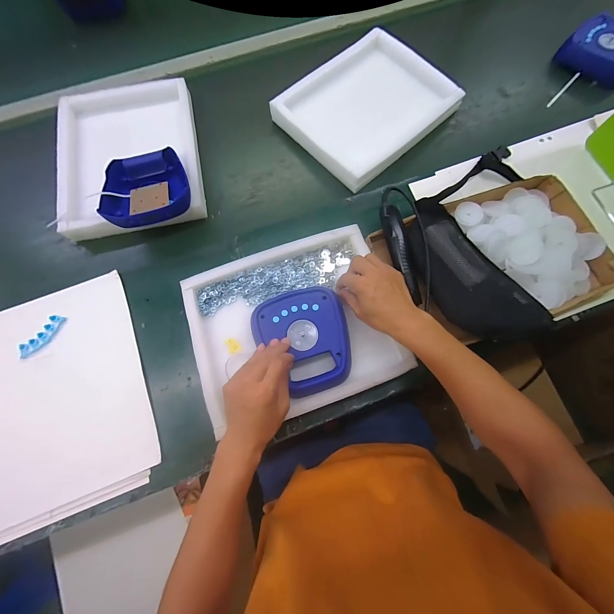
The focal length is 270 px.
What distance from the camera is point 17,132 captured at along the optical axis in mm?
719

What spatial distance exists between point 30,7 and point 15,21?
2.23 inches

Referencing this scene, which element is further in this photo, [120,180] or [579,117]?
[579,117]

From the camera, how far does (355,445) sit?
569 millimetres

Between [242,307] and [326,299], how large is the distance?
163 millimetres

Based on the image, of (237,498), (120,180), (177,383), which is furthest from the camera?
(120,180)

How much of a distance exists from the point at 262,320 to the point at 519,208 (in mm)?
551

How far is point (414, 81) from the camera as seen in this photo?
605mm

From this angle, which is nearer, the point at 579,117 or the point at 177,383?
the point at 177,383

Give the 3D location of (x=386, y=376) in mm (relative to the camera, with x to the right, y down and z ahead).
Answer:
(136, 119, 462)

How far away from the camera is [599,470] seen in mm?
1045

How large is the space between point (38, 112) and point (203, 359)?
89.9 centimetres

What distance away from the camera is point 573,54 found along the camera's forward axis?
653mm

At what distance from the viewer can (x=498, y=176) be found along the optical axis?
1.886 feet

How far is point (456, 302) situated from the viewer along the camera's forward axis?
51.6 centimetres

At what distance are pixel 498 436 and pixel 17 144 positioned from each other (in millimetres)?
1235

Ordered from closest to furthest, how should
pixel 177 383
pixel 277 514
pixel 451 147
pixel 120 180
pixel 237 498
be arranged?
pixel 237 498
pixel 277 514
pixel 177 383
pixel 120 180
pixel 451 147

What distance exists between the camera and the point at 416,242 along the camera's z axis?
1.677 ft

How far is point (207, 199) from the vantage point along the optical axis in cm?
60.0

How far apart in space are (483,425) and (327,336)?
0.255 meters

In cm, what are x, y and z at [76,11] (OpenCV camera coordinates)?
(-61.8, -79.3, 72.7)

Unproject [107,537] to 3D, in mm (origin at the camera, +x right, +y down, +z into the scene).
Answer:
(-579, 672, 787)

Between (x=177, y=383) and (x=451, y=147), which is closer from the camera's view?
(x=177, y=383)
